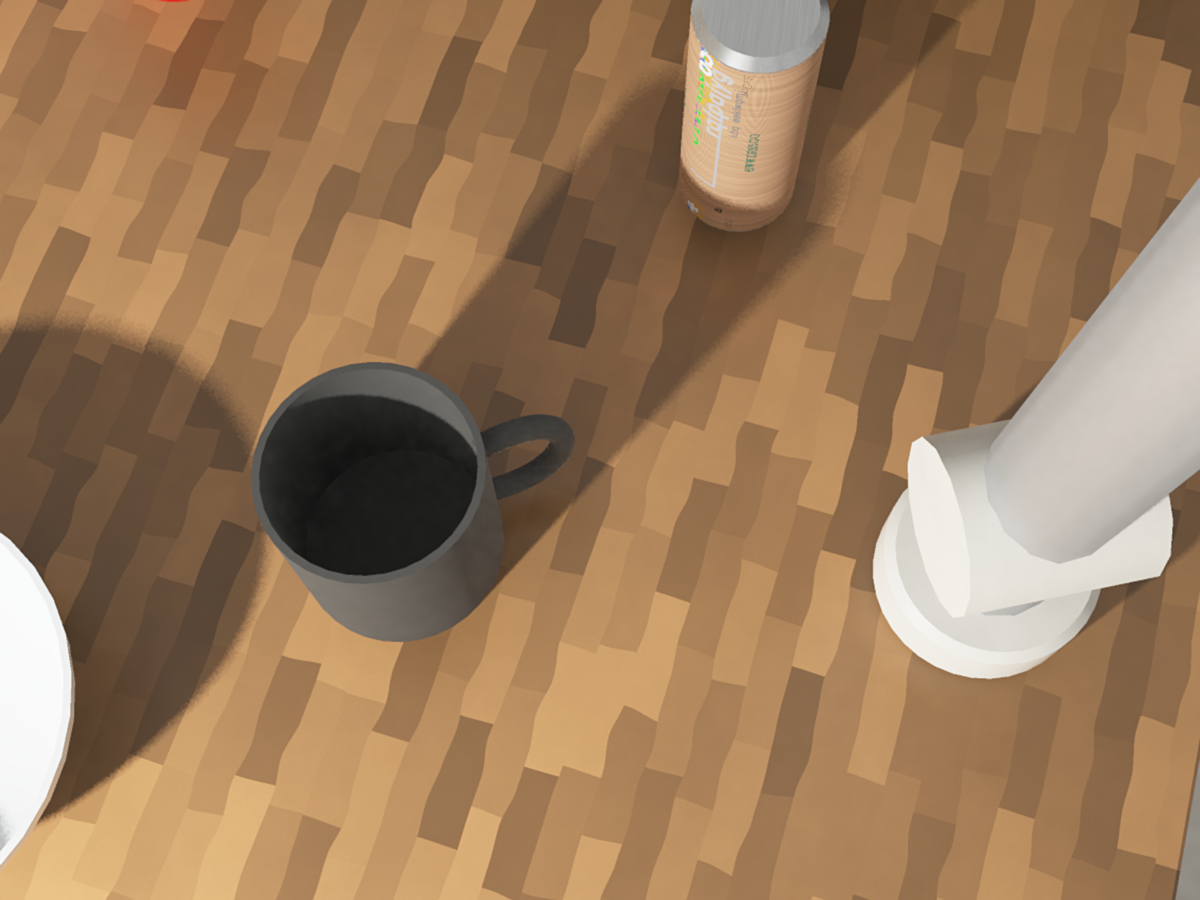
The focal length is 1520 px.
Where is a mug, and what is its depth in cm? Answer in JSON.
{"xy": [392, 496], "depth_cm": 65.1}
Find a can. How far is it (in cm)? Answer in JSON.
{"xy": [748, 106], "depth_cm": 59.6}
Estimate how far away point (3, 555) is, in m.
0.60
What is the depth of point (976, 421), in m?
0.66
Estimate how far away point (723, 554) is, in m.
0.65
